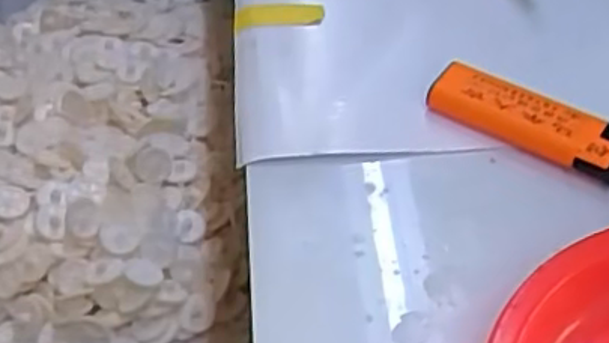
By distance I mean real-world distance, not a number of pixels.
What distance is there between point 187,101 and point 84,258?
0.152 m

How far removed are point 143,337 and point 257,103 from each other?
6.90 inches

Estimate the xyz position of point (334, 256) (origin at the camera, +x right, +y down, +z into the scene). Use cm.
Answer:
(1.1, 3.0, 30.6)

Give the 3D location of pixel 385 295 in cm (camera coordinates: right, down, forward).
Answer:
(2.8, 4.2, 29.6)

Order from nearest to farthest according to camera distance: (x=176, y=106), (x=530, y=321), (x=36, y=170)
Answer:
(x=530, y=321), (x=36, y=170), (x=176, y=106)

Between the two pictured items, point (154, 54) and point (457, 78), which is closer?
point (457, 78)

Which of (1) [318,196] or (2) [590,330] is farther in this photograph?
(1) [318,196]

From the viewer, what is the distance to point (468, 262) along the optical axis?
307 mm

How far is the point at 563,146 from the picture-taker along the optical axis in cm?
32.8

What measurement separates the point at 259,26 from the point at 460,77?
0.328ft

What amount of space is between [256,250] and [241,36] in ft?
0.424

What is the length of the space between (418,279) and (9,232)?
0.920 feet

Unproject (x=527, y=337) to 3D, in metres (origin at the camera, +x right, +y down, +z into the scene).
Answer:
(0.069, 0.051, 0.269)

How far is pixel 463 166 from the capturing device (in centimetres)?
33.5

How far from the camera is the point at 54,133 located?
1.857 ft

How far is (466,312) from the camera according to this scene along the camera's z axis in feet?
0.964

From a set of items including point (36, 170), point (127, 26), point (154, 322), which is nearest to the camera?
point (154, 322)

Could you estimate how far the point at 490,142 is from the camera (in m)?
0.339

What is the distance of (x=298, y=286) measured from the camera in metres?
0.297

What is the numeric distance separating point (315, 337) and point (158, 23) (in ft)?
1.456

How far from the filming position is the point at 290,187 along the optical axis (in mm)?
329

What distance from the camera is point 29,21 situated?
27.14 inches

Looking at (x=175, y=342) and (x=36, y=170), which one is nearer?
(x=175, y=342)
